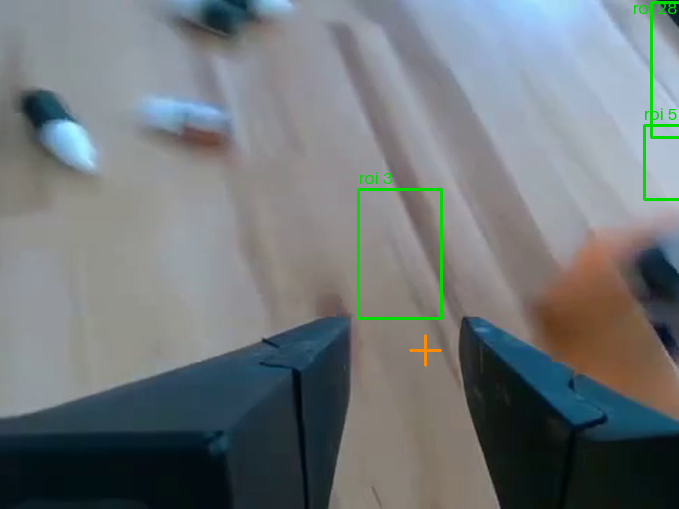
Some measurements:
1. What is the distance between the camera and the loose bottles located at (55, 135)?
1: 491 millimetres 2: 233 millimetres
2
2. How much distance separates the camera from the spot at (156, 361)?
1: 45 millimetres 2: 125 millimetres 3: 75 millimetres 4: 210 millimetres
4
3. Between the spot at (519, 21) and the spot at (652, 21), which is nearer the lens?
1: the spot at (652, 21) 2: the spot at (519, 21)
2
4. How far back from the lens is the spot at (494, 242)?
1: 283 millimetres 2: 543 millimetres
1
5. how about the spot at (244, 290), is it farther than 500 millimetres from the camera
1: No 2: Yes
1
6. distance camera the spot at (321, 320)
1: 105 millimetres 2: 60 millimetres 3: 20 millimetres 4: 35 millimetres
1
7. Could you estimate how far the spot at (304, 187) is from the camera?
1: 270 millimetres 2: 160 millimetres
1
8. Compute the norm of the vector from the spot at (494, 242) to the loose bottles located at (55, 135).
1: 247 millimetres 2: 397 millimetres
1
